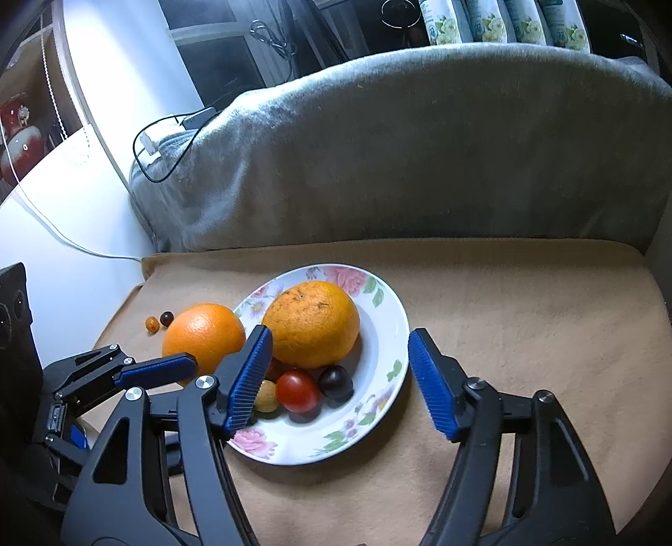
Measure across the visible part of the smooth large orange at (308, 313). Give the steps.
Actual size: about 6.2 cm
Endpoints: (298, 284), (326, 365)
Size in the image = sqrt((326 - 298)^2 + (365 - 284)^2) = 86 px
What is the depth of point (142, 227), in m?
0.460
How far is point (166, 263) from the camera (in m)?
0.453
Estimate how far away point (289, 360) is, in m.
0.171
